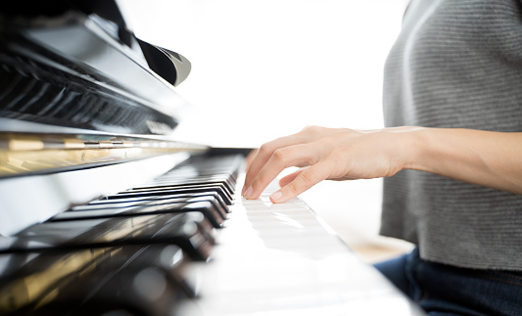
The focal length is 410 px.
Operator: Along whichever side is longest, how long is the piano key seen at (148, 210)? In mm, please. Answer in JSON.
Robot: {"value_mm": 85}
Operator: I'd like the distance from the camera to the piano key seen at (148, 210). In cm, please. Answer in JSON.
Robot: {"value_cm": 20.3}
